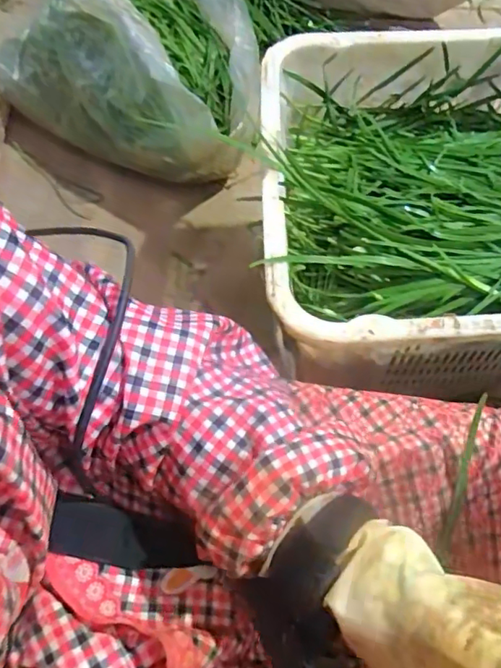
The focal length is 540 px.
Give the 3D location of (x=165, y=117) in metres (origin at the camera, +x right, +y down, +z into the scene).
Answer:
(-0.145, -0.384, 0.958)

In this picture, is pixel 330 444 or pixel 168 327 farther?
pixel 168 327

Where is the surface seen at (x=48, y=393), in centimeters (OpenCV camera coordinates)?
(-10.0, 2.9, 28.9)

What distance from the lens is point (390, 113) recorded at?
2.734ft

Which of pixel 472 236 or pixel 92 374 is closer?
pixel 92 374

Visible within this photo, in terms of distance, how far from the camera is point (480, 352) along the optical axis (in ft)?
2.178

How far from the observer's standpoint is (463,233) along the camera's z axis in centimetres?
63.2

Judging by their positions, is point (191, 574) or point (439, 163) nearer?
point (191, 574)

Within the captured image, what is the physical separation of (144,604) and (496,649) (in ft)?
0.679

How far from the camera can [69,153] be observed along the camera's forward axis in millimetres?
1182

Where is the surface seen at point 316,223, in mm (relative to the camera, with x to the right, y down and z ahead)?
(94, -154, 723)

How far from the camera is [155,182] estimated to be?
1133mm

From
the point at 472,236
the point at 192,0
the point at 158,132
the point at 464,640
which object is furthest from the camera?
the point at 192,0

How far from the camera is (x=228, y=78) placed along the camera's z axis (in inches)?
41.70

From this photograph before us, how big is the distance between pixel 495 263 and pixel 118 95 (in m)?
0.745

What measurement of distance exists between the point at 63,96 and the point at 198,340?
3.098 feet

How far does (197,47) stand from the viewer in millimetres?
1062

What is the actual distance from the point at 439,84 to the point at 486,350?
0.427 metres

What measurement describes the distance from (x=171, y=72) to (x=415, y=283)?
602 millimetres

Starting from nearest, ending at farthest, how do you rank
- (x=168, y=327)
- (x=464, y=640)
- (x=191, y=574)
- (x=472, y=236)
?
(x=464, y=640), (x=168, y=327), (x=191, y=574), (x=472, y=236)

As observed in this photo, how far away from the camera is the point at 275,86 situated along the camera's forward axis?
714 millimetres

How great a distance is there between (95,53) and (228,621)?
0.988 metres

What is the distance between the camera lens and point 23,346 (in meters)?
0.264
